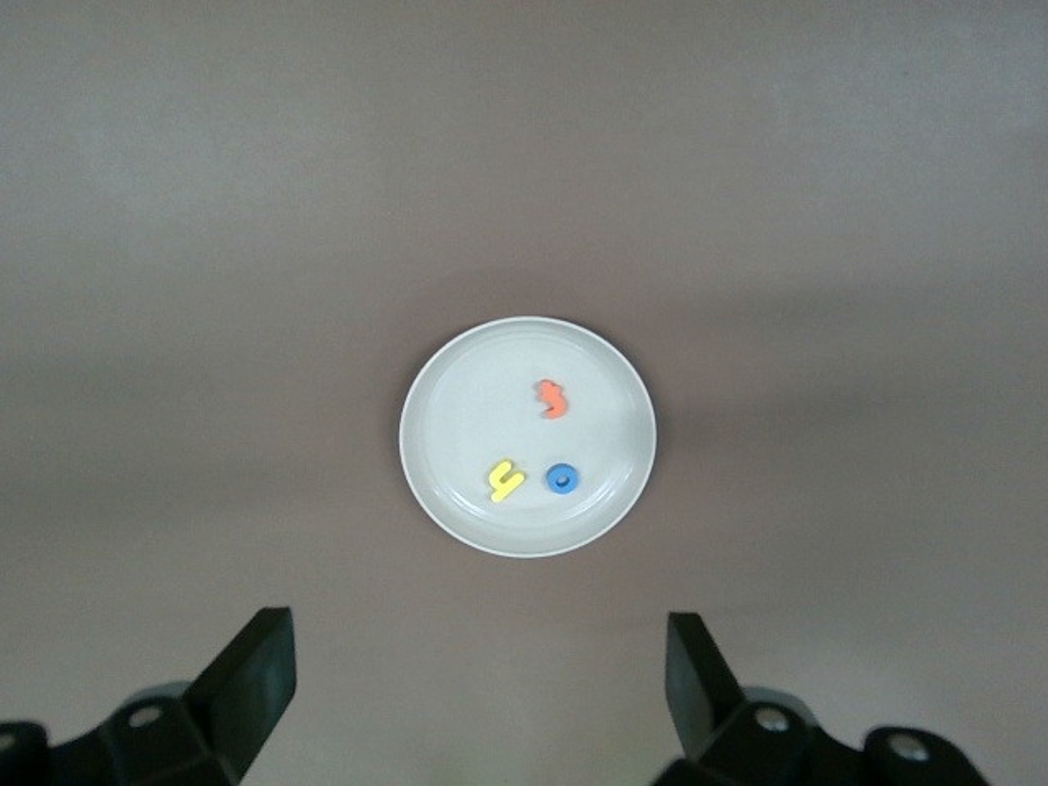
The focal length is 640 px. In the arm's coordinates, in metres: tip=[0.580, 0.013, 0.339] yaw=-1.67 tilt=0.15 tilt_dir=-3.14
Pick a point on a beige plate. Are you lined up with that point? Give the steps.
Beige plate: at (451, 402)
Where the gripper would land: (502, 359)
Error right in the image ≈ -0.041 m
Error up in the image ≈ -0.033 m
Image right, in the arm's axes = (cos(yaw), sin(yaw)) = (cos(-1.67), sin(-1.67)) = (-0.099, -0.995)
Image up, in the arm's axes = (-sin(yaw), cos(yaw)) = (0.995, -0.099)
Move = error right · image right + error up · image up = -0.041 · (-0.099, -0.995) + (-0.033) · (0.995, -0.099) = (-0.029, 0.044) m
New position = tip + move = (0.580, 0.013) + (-0.029, 0.044) = (0.551, 0.057) m
Length of the move = √((-0.029)² + 0.044²) = 0.053 m
Lined up (within 0.02 m)? 0.053 ≥ 0.02, so no
